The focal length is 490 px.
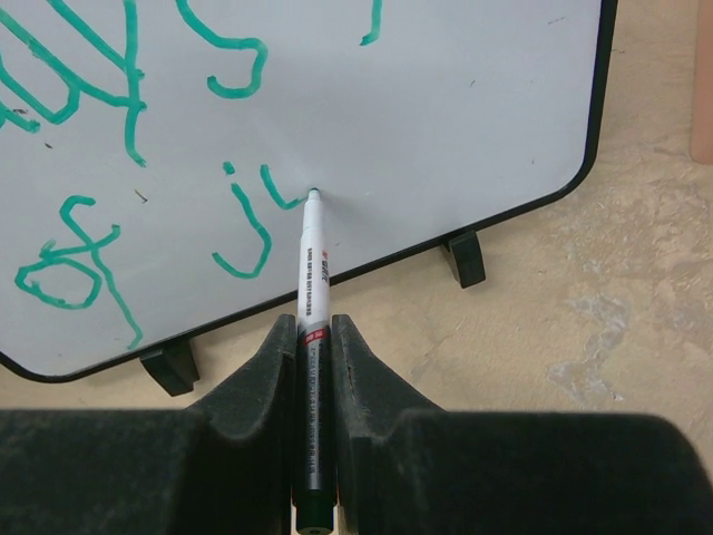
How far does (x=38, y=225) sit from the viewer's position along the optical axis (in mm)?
178

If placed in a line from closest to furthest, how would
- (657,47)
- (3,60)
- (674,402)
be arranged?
(3,60) < (674,402) < (657,47)

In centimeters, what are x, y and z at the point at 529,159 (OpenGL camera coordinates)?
(7.5, 4.7, -21.7)

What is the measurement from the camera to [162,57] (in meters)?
0.150

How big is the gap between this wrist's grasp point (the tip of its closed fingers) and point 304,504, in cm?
6.3

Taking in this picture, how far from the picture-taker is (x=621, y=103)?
276mm

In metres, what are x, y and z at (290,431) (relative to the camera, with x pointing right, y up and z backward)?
(-0.014, -0.034, -0.098)

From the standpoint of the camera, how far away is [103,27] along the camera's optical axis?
0.140 metres

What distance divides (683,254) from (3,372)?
14.90 inches

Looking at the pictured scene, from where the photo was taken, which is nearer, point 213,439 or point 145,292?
point 213,439

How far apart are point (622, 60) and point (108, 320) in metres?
0.306

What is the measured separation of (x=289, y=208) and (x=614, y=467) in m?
0.179

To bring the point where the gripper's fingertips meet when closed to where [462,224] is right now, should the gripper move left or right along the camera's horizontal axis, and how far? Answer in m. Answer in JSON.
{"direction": "right", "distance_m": 0.062}

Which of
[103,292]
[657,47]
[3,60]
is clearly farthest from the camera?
[657,47]

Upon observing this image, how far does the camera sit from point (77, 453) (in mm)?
32

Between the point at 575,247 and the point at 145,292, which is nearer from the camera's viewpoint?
the point at 145,292

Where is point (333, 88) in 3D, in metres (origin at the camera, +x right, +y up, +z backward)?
(-0.008, 0.063, -0.173)

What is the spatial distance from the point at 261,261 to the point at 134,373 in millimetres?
111

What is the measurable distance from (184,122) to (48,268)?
89mm

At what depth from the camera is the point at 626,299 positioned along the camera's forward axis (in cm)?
25.5

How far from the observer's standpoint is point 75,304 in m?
0.208

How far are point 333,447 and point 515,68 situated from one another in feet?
0.505

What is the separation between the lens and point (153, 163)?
17.4 centimetres

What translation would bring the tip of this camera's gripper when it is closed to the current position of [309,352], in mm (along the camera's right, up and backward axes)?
(0, -4, 25)

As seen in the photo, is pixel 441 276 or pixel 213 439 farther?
pixel 441 276

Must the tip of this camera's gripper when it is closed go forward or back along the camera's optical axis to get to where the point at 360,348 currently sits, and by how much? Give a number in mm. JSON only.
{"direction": "back", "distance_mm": 35}

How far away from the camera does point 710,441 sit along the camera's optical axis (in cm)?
24.0
